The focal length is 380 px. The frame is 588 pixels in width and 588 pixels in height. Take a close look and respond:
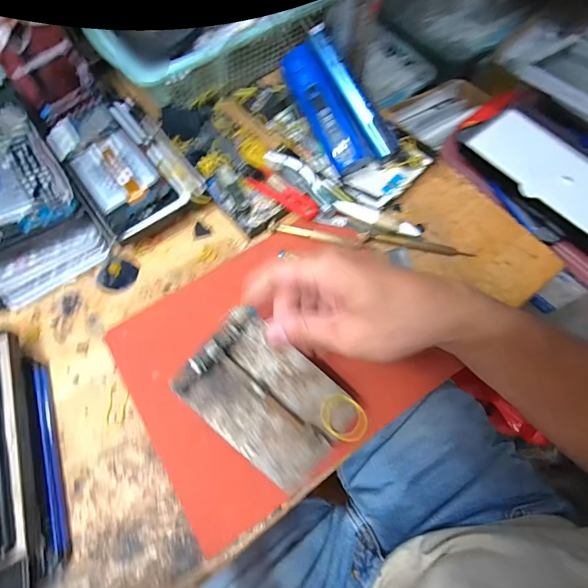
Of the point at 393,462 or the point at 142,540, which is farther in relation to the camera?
the point at 393,462

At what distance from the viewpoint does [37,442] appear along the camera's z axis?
0.961 feet

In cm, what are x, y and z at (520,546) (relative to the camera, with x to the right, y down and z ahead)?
(20.2, 22.6, 33.6)

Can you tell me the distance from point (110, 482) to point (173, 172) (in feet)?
0.920

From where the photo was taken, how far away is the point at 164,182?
36.1 cm

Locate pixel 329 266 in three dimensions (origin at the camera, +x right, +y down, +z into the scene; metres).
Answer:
(0.022, -0.017, 0.236)

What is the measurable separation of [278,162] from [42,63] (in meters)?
0.245

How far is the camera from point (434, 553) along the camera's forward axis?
0.348 m

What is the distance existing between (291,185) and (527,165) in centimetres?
26.0

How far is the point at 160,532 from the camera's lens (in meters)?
0.285

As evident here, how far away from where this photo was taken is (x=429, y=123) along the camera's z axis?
1.753ft

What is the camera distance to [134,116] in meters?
0.409

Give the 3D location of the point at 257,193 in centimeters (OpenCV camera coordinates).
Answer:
(-3.9, -10.6, 39.8)

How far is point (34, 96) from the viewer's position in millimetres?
376

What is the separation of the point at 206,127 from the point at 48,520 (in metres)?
0.389

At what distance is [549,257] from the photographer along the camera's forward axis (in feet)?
1.183

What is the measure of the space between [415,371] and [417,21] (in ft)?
1.949

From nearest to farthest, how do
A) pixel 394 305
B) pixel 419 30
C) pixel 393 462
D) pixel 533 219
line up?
pixel 394 305 → pixel 533 219 → pixel 393 462 → pixel 419 30

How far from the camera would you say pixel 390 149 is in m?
0.386

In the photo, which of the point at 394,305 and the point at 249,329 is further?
the point at 249,329

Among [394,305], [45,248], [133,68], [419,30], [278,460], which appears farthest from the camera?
[419,30]

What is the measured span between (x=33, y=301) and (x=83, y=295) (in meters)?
0.044

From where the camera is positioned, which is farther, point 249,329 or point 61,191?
point 61,191
